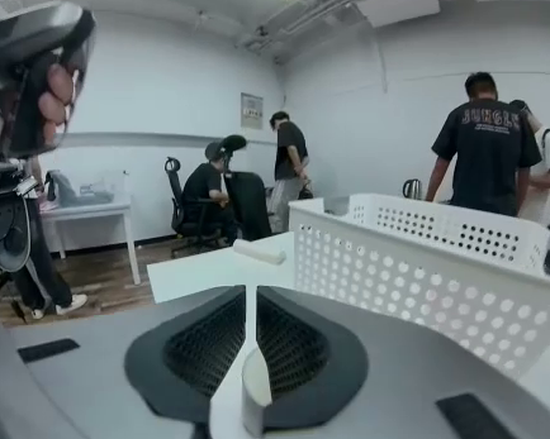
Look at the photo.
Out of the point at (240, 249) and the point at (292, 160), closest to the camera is the point at (240, 249).
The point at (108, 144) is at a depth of 5.4 feet.
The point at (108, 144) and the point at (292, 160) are 7.2 feet apart.
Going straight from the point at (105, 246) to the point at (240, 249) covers 7.8 feet.
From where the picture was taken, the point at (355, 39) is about 6.4 feet away.
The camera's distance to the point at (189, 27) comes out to 5.6 feet.
